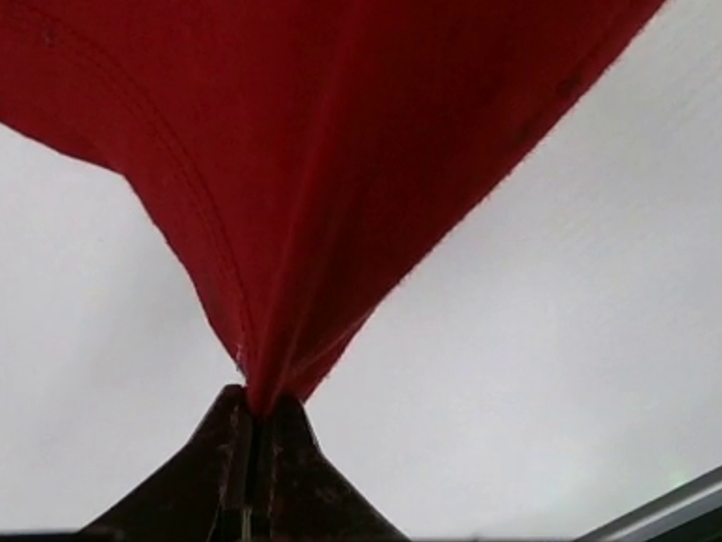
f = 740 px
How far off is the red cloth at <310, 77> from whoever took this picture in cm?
around 16.2cm
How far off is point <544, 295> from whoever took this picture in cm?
around 21.5cm
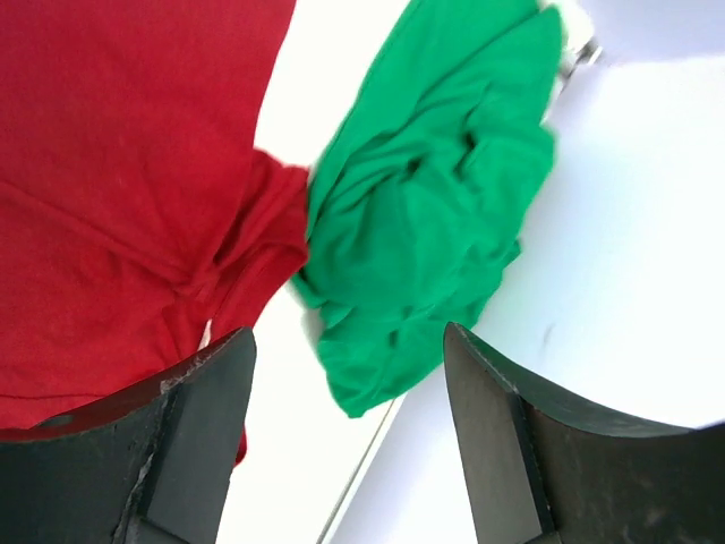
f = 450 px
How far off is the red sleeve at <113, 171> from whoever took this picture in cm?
around 21.9cm
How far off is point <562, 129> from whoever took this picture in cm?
around 42.4cm
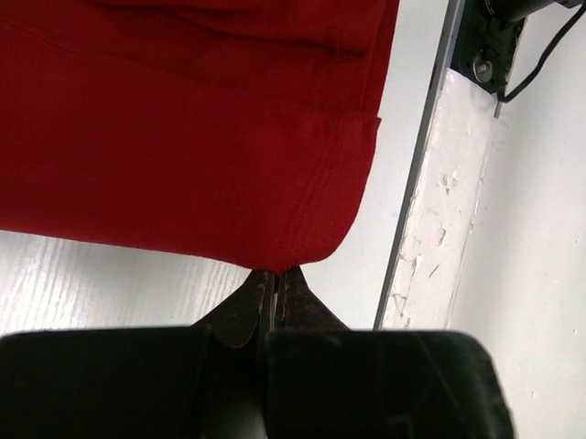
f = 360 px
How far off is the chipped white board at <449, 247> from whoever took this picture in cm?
around 37.8cm
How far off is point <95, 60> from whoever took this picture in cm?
around 19.3cm
